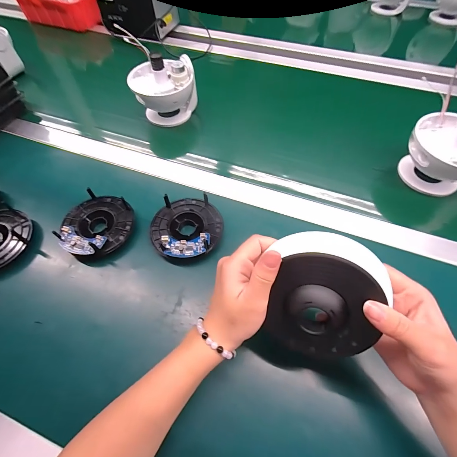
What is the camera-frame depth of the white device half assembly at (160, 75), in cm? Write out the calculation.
Opposite edges: (115, 23), (185, 122)
True span across the line of sight ≈ 23.2 cm
Apparent span = √((185 − 115)² + (122 − 23)²) = 121 px
Focal length ≈ 250 px
Distance from the camera = focal length × true span / apparent span = 250 × 23.2 / 121 = 47.9 cm
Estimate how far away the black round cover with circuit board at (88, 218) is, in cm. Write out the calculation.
Opposite edges: (120, 197), (73, 255)
True span across the line of sight ≈ 10.8 cm
Apparent span = √((120 − 73)² + (255 − 197)²) = 75 px
Distance from the camera = focal length × true span / apparent span = 250 × 10.8 / 75 = 36.0 cm
